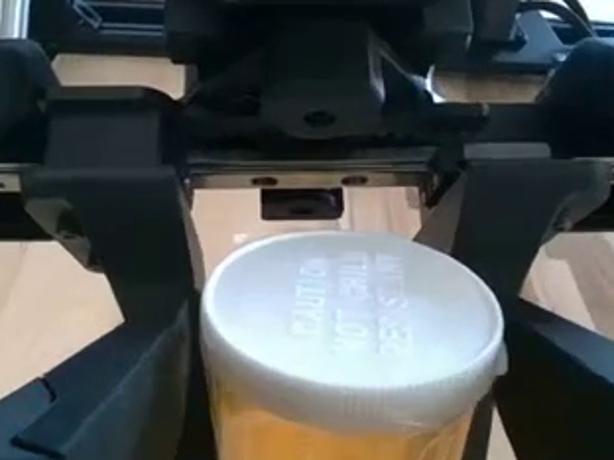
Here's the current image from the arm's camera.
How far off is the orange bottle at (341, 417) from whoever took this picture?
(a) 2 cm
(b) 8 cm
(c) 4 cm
(b)

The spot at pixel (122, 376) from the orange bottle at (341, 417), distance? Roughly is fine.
3 cm.

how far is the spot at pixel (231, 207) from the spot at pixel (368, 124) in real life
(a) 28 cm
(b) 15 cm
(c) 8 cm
(a)

